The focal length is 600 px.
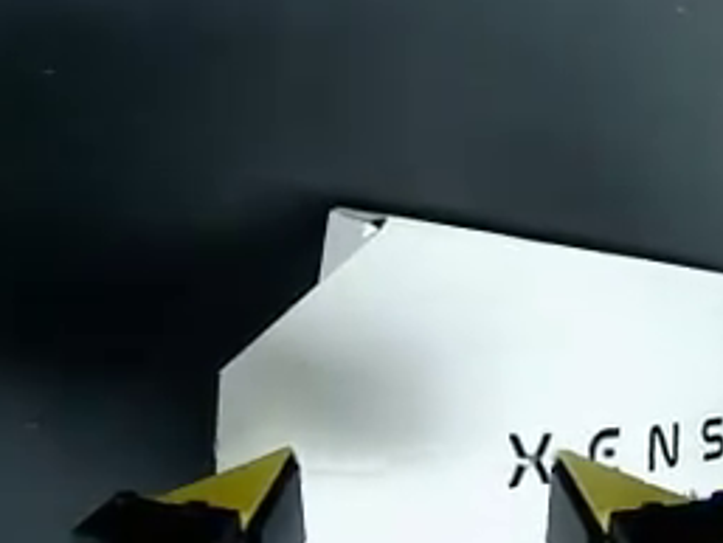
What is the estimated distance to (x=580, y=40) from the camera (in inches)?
7.79

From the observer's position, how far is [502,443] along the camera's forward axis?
16.1cm

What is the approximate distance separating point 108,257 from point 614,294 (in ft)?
0.512

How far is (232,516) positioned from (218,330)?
4.01 inches

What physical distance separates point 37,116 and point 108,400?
90 millimetres

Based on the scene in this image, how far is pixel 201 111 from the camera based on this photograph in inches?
6.60

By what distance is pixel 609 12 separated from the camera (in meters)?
0.199

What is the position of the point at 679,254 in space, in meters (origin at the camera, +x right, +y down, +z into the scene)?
(0.136, -0.006, 0.231)

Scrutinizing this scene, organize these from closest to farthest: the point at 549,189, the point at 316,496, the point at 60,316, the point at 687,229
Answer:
the point at 316,496 → the point at 60,316 → the point at 549,189 → the point at 687,229

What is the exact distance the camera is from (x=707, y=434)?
7.45 inches

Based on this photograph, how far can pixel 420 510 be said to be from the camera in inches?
6.04

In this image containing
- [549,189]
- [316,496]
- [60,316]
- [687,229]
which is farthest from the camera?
[687,229]

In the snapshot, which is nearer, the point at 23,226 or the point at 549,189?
the point at 23,226

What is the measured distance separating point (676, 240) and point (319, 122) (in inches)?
6.28

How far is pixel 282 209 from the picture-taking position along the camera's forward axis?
0.591ft

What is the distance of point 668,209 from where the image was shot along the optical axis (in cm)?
22.4

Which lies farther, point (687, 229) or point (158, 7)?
point (687, 229)

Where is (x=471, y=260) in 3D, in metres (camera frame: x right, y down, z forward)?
(0.030, -0.003, 0.159)

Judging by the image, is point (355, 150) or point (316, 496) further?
point (355, 150)

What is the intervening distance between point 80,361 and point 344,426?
87mm

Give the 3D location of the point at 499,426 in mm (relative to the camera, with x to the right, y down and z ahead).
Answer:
(38, 44, 161)

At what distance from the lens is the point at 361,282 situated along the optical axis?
0.493 ft

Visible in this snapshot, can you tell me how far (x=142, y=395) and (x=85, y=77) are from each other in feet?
0.323
